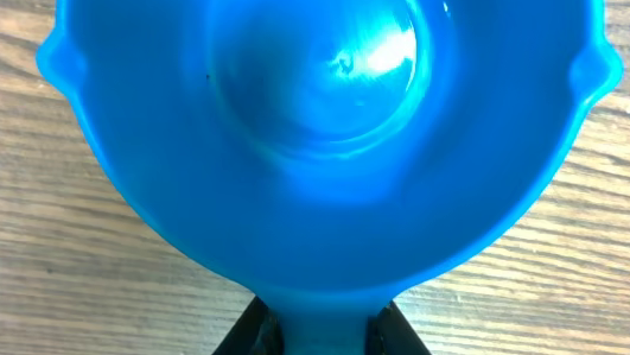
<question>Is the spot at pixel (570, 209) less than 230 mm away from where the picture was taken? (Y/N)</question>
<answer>Y</answer>
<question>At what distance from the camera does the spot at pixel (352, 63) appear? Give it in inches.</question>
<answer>4.1 in, roughly.</answer>
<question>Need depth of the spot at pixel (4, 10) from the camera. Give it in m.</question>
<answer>I'd say 0.106 m.</answer>
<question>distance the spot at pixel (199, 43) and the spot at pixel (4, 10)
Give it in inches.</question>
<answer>Roughly 2.2 in.</answer>
